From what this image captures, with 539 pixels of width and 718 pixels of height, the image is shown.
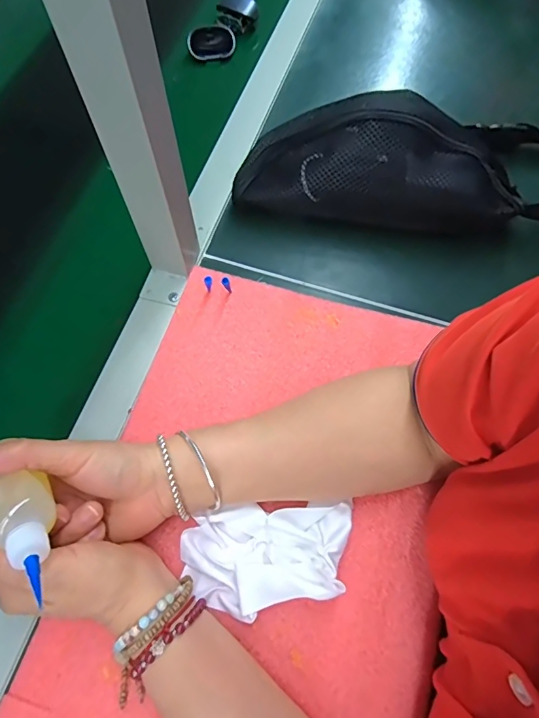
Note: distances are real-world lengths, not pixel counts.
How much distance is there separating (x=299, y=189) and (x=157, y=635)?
1.282 feet

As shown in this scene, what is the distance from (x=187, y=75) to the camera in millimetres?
547

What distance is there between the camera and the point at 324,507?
1.077ft

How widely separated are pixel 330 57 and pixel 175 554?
1.948 ft

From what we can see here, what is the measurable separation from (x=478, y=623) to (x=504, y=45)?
66.7cm

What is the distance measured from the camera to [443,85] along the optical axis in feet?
1.802

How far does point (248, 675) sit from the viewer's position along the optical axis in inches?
10.32

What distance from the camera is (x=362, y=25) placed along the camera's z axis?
577mm

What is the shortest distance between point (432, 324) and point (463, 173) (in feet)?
0.484

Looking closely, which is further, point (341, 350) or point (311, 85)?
point (311, 85)

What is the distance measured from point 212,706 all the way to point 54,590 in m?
0.110

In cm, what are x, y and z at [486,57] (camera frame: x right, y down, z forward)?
(28.0, -38.9, 55.7)

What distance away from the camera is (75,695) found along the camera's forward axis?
28.6 cm

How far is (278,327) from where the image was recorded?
0.397 meters

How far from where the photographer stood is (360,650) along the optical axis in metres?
0.301

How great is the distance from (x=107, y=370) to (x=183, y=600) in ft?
0.672

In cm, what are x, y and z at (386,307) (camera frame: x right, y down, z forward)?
(11.2, -4.9, 41.5)

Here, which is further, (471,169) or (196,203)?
(196,203)

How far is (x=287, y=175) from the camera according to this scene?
429mm

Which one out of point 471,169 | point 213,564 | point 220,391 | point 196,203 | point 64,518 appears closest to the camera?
point 64,518

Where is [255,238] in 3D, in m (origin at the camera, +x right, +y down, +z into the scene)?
(-0.014, -0.122, 0.437)

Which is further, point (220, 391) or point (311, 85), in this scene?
point (311, 85)

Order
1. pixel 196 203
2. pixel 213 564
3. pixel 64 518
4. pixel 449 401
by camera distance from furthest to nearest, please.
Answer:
1. pixel 196 203
2. pixel 213 564
3. pixel 64 518
4. pixel 449 401
